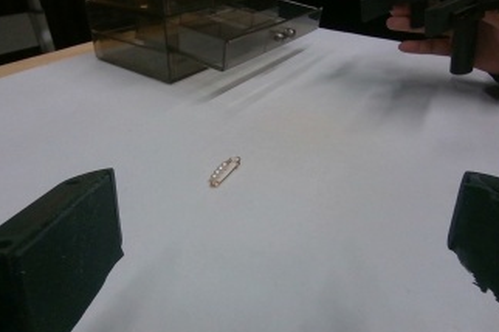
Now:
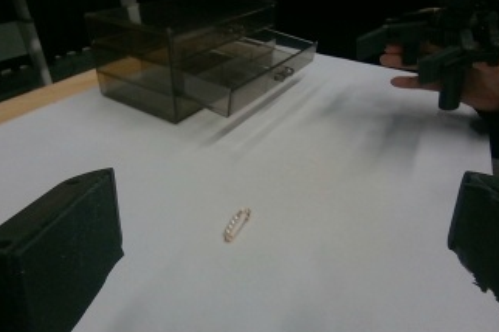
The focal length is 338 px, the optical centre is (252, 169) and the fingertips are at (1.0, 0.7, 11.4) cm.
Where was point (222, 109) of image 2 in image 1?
[216, 61]
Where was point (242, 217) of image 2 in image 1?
[231, 165]
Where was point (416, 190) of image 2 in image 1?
[423, 146]
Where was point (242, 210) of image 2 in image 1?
[231, 158]
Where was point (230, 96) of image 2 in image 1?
[224, 47]
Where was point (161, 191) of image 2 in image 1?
[148, 141]
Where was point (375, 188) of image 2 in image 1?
[379, 144]
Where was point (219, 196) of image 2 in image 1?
[208, 146]
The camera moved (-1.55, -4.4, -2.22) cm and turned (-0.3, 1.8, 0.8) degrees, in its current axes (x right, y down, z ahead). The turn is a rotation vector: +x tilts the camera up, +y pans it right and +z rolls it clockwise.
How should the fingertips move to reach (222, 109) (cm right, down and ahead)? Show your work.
Same point in image 1: (216, 61)
Lens distortion: small
Corrected for the turn = (216, 61) rotated by (0.3, -1.8, -0.8) degrees = (204, 59)
Parallax in y = 59 - 109 = -50 px
Pixels from centre = 59 - 169 = -110 px
Depth = (focal length * move down - pixels from centre * move ahead) / parallax = (338 * (-4.4) - (-110) * (-2.22)) / (-50) = (-1487.2 - 244.2) / (-50) = -1731.4 / (-50) = 34.6 cm
Right of the camera = (x - centre x) * depth / focal length = (222 - 252) * 34.6 / 338 = -3.1 cm
Down from the camera = (y - centre y) * depth / focal length = (109 - 169) * 34.6 / 338 = -6.1 cm
Offset = (right, down, depth) - fingertips = (-3.1, -6.1, 34.6) - (1.0, 0.7, 11.4) = (-4.1, -6.8, 23.2) cm
Between the fingers? no
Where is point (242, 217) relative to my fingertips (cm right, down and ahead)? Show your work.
Same point in image 1: (231, 165)
Lens distortion: small
Corrected for the turn = (231, 165) rotated by (0.3, -1.8, -0.8) degrees = (220, 164)
Parallax in y = 164 - 217 = -53 px
Pixels from centre = 164 - 169 = -5 px
Depth = (focal length * move down - pixels from centre * move ahead) / parallax = (338 * (-4.4) - (-5) * (-2.22)) / (-53) = (-1487.2 - 11.1) / (-53) = -1498.3 / (-53) = 28.3 cm
Right of the camera = (x - centre x) * depth / focal length = (242 - 252) * 28.3 / 338 = -0.8 cm
Down from the camera = (y - centre y) * depth / focal length = (217 - 169) * 28.3 / 338 = 4.0 cm
Offset = (right, down, depth) - fingertips = (-0.8, 4.0, 28.3) - (1.0, 0.7, 11.4) = (-1.8, 3.3, 16.9) cm
Between the fingers? no
